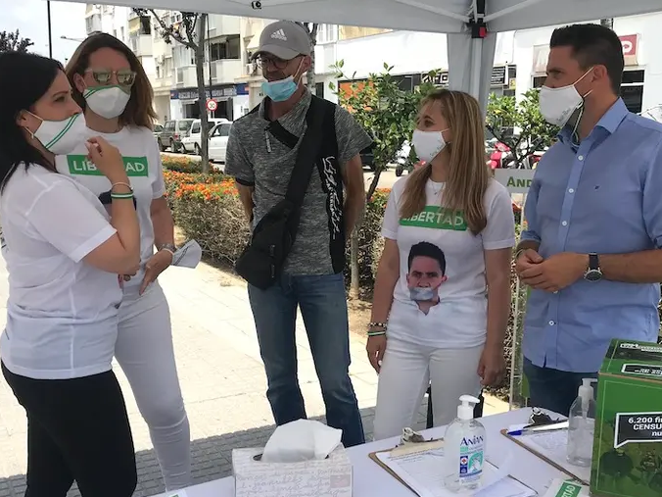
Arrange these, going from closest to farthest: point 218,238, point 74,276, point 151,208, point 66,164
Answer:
point 74,276, point 66,164, point 151,208, point 218,238

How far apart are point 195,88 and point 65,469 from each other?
40.1 meters

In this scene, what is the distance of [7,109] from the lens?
175cm

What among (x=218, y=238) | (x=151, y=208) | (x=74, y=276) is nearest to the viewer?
(x=74, y=276)

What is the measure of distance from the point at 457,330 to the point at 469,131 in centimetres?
69

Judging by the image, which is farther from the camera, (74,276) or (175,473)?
(175,473)

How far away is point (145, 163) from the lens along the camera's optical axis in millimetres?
2399

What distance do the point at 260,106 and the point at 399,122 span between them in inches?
123

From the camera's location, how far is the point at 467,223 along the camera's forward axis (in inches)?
90.7

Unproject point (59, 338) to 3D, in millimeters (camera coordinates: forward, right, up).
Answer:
(1786, -703, -233)

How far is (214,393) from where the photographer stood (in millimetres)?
4493

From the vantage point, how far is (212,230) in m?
8.08

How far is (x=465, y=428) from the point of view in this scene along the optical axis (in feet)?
4.84

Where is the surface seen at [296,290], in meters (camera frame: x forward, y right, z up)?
(2.75, -0.14, -0.17)

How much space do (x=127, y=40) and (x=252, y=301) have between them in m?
47.2

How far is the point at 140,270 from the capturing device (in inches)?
88.8

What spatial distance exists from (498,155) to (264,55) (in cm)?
922

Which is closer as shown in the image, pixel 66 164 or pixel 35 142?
pixel 35 142

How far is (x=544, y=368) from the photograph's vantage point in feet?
6.84

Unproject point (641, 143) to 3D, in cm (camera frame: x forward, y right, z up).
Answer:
(189, 87, 29)

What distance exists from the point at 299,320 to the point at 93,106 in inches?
168

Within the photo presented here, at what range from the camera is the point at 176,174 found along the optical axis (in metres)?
10.6

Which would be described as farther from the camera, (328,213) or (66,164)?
(328,213)
